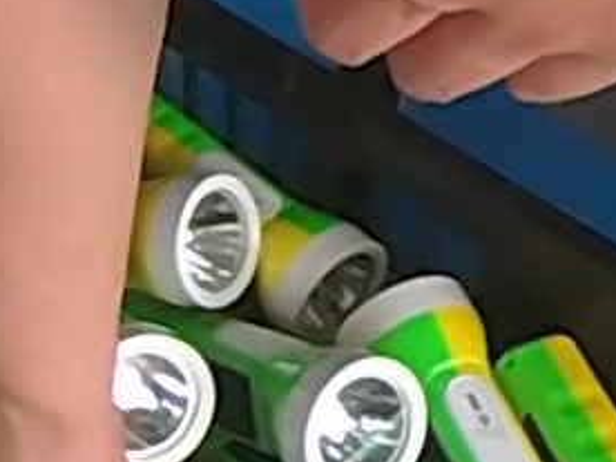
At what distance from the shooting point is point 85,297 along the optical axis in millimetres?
393

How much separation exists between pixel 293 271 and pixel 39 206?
0.224 meters

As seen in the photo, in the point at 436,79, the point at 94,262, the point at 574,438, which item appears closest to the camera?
the point at 436,79

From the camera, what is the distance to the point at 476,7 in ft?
0.826

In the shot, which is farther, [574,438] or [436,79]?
[574,438]

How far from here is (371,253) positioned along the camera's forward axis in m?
0.589

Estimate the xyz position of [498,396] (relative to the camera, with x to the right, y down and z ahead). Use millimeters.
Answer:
(67, 59, 509)

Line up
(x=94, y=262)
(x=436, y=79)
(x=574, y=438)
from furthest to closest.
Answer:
(x=574, y=438)
(x=94, y=262)
(x=436, y=79)

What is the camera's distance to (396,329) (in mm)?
519

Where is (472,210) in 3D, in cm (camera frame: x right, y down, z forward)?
(6.3, -0.7, 55.7)

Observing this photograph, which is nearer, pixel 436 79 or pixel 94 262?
pixel 436 79

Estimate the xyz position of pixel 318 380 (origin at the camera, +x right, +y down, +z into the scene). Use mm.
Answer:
(3, 52, 489)

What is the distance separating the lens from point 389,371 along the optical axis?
0.500 m

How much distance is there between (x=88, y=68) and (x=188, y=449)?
21.3 cm

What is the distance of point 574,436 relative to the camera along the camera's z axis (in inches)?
19.95

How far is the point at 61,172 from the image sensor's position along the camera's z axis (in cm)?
35.3

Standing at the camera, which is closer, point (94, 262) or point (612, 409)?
point (94, 262)

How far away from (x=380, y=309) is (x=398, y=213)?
0.068m

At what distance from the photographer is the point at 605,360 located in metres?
0.533

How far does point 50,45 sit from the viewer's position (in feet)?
1.055

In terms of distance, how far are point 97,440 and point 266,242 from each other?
169mm

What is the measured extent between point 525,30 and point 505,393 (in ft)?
0.919

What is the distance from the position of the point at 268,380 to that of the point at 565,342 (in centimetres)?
11.1
